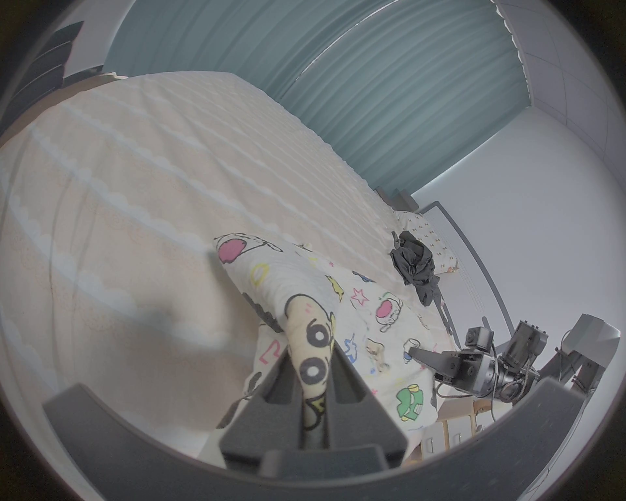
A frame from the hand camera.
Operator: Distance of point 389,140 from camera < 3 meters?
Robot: Yes
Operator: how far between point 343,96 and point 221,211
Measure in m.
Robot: Roughly 1.40 meters
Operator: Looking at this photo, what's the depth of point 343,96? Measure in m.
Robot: Roughly 0.97 meters
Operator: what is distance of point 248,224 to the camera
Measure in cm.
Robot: Roughly 20 centimeters
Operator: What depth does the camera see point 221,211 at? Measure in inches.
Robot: Roughly 7 inches
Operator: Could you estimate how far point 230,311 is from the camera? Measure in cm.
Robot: Roughly 13 centimeters
